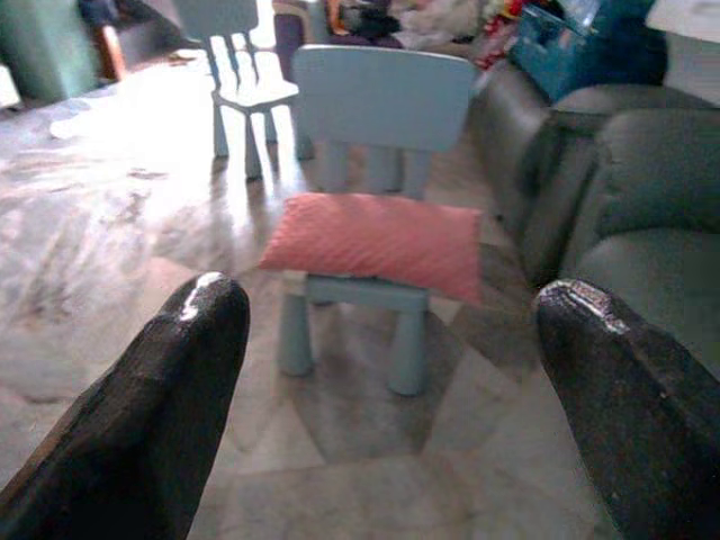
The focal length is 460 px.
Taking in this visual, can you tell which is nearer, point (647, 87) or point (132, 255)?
point (647, 87)

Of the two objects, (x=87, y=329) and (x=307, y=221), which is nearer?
(x=307, y=221)

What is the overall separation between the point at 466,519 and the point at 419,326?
0.349 m

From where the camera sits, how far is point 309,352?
3.286 feet

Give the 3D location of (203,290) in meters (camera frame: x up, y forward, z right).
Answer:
(-0.004, 0.094, -0.033)

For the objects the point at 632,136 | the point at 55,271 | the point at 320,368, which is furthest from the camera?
the point at 55,271

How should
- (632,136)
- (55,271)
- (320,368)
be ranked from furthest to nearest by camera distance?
(55,271) → (320,368) → (632,136)

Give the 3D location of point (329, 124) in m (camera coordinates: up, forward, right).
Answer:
(0.298, 0.935, -0.074)

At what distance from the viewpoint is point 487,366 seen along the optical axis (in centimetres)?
106.2

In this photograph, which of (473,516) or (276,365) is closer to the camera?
(473,516)

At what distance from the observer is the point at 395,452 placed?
0.892 metres

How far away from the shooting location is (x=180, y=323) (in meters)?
0.079

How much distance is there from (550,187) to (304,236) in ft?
2.030

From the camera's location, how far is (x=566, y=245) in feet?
3.338

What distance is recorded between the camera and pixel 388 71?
0.871m

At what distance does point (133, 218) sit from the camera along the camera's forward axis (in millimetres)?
1478

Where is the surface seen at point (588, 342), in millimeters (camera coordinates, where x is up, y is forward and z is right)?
(-13, 85, 41)

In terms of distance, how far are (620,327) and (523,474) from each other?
0.910 metres

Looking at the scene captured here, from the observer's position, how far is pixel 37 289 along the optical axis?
121.0cm

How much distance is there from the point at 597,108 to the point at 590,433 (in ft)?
3.195

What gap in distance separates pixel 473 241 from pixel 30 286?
45.45 inches

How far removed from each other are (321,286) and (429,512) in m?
0.448

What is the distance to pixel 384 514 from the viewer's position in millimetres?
814
